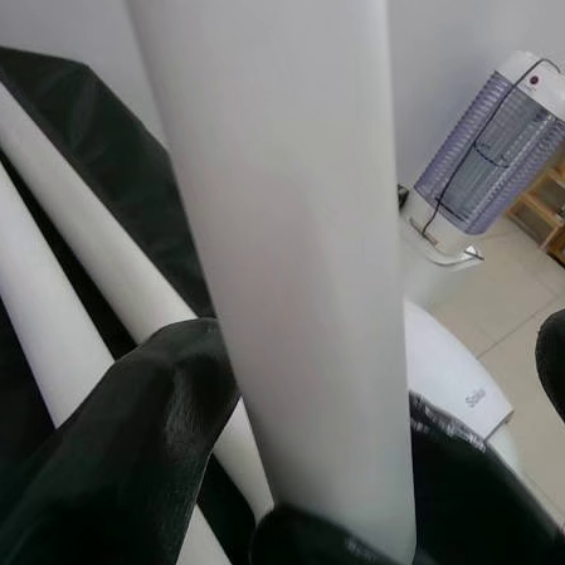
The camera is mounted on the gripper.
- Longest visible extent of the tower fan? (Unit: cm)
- ~38.7 cm
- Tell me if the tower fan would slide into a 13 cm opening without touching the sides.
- no
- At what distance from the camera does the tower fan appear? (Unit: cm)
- ~90.3 cm
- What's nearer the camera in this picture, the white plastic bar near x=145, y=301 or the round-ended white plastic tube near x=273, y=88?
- the round-ended white plastic tube
